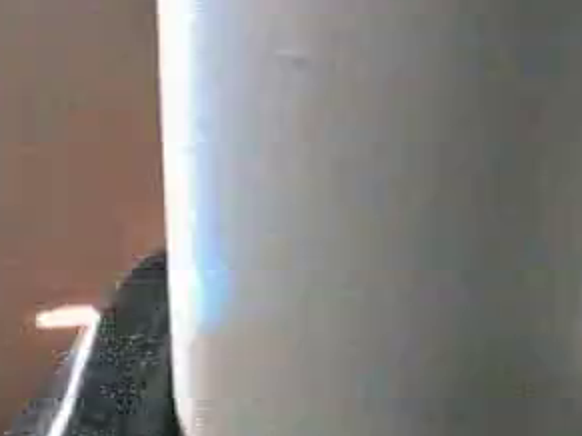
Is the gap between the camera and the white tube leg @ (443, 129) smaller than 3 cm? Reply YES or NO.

NO

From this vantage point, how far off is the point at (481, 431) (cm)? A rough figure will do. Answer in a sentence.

Along the camera's viewing axis, the point at (481, 431) is 6 cm out.

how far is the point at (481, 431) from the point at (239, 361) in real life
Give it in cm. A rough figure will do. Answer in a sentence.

Going straight from the point at (239, 361) to the point at (481, 431) covers 2 cm.

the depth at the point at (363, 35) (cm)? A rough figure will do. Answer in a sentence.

The point at (363, 35) has a depth from the camera of 5 cm.

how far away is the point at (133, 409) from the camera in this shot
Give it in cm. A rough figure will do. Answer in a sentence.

The image puts the point at (133, 409) at a depth of 7 cm.

